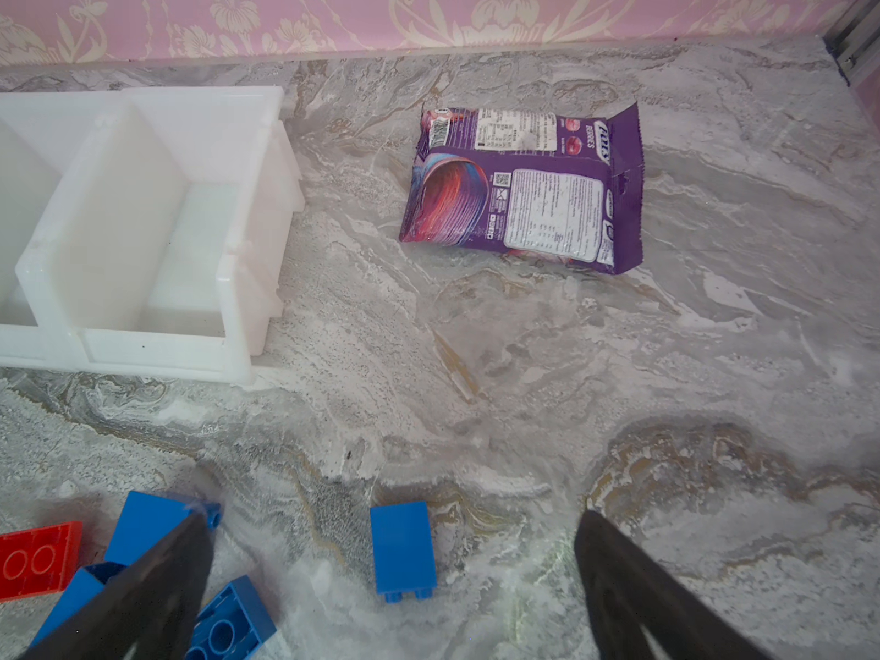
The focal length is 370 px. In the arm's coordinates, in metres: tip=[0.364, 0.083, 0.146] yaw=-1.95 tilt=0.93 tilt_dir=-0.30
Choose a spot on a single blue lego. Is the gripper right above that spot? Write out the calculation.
Single blue lego: pixel (402, 549)
Going straight down, the gripper lands at: (407, 524)
Offset right in the image ≈ -0.003 m
Offset up in the image ≈ -0.011 m
Image right, in the arm's axes = (cos(yaw), sin(yaw)) = (cos(-1.95), sin(-1.95)) = (-0.370, -0.929)
Image up, in the arm's axes = (-sin(yaw), cos(yaw)) = (0.929, -0.370)
Move = offset right × image right + offset up × image up = -0.003 × (-0.370, -0.929) + (-0.011) × (0.929, -0.370) = (-0.009, 0.007) m
New position = tip + move = (0.364, 0.083) + (-0.009, 0.007) = (0.355, 0.090) m
Distance to move = √((-0.009)² + 0.007²) = 0.011 m
Lined up (within 0.02 m)? 0.011 < 0.02, so yes
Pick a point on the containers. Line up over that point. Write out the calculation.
Containers: pixel (58, 348)
Going straight down, the gripper lands at: (407, 524)
Offset right in the image ≈ -0.213 m
Offset up in the image ≈ 0.092 m
Image right, in the arm's axes = (cos(yaw), sin(yaw)) = (cos(-1.95), sin(-1.95)) = (-0.370, -0.929)
Image up, in the arm's axes = (-sin(yaw), cos(yaw)) = (0.929, -0.370)
Move = offset right × image right + offset up × image up = -0.213 × (-0.370, -0.929) + 0.092 × (0.929, -0.370) = (0.164, 0.164) m
New position = tip + move = (0.364, 0.083) + (0.164, 0.164) = (0.528, 0.247) m
Distance to move = √(0.164² + 0.164²) = 0.232 m
Lined up before moving (within 0.02 m)? 0.232 ≥ 0.02, so no
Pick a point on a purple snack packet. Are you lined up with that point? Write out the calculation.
Purple snack packet: pixel (522, 188)
Going straight down, the gripper lands at: (407, 524)
Offset right in the image ≈ 0.087 m
Offset up in the image ≈ 0.196 m
Image right, in the arm's axes = (cos(yaw), sin(yaw)) = (cos(-1.95), sin(-1.95)) = (-0.370, -0.929)
Image up, in the arm's axes = (-sin(yaw), cos(yaw)) = (0.929, -0.370)
Move = offset right × image right + offset up × image up = 0.087 × (-0.370, -0.929) + 0.196 × (0.929, -0.370) = (0.150, -0.153) m
New position = tip + move = (0.364, 0.083) + (0.150, -0.153) = (0.514, -0.070) m
Distance to move = √(0.150² + (-0.153)²) = 0.214 m
Lined up (within 0.02 m)? 0.214 ≥ 0.02, so no
